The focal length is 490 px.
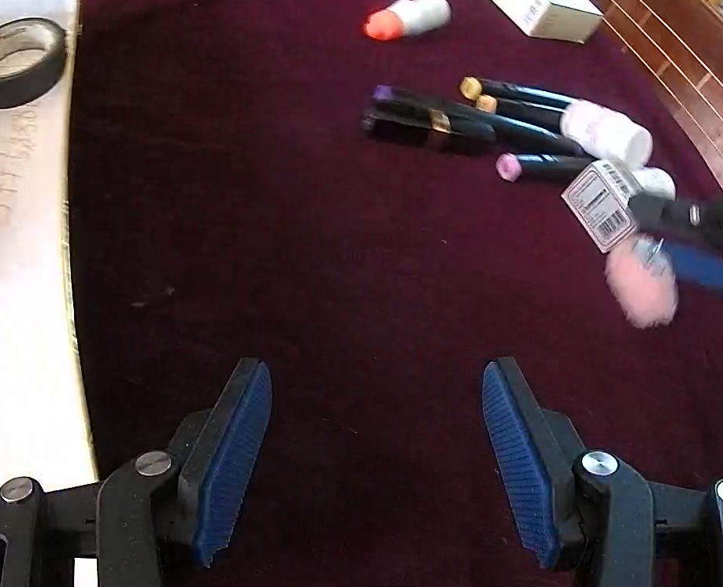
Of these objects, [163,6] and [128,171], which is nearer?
[128,171]

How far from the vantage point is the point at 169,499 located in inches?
2.89

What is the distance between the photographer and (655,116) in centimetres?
39.8

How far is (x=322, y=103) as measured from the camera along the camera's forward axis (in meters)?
0.25

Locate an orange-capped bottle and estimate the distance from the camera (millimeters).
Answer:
(410, 16), 290 millimeters

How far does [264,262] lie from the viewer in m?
0.19

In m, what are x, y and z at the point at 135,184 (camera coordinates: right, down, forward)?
(-0.098, -0.046, 0.190)

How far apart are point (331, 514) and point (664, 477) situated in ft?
0.57

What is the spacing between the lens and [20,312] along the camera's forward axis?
146 millimetres

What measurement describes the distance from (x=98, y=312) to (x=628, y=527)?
0.17 m

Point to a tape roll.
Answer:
(18, 63)

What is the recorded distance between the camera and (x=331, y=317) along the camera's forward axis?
19.3cm

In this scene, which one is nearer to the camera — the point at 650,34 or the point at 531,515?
the point at 531,515

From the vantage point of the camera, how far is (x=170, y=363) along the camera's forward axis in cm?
16.3

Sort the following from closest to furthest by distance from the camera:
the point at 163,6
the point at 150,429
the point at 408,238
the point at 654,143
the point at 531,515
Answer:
the point at 531,515 < the point at 150,429 < the point at 408,238 < the point at 163,6 < the point at 654,143

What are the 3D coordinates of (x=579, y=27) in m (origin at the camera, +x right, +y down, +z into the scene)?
(0.220, -0.263, 0.397)

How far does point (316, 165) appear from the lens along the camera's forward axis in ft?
0.74

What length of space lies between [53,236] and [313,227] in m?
0.11

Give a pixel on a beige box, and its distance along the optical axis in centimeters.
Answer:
(544,0), 35.0 centimeters

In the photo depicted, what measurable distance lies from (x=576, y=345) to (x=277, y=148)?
178 mm
